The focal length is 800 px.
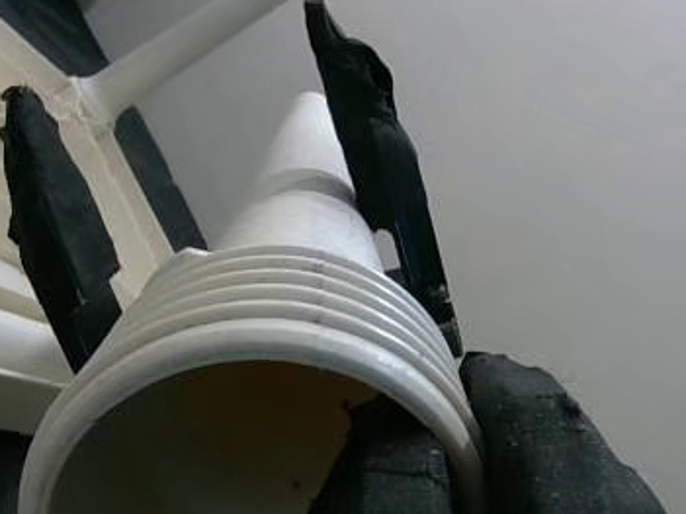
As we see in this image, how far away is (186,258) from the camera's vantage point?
0.10m

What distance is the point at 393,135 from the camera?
0.575 ft

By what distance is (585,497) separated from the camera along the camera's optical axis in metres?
0.06

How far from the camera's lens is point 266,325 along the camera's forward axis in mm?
74

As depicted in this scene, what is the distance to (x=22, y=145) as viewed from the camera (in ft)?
0.57

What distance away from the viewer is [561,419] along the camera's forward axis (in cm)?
7.4

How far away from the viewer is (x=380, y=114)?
175 millimetres

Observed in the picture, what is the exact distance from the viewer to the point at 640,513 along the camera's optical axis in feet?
0.21

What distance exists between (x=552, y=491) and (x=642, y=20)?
88.5 centimetres

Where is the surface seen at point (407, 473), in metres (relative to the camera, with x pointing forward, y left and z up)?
(0.068, -0.006, -0.019)

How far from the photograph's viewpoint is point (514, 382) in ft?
0.27

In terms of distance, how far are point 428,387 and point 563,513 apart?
18mm

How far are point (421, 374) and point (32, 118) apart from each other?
0.13 meters

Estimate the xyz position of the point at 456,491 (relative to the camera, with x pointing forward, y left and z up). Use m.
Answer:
(0.076, -0.011, -0.023)

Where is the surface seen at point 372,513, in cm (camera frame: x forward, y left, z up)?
(6.3, -0.2, -2.1)
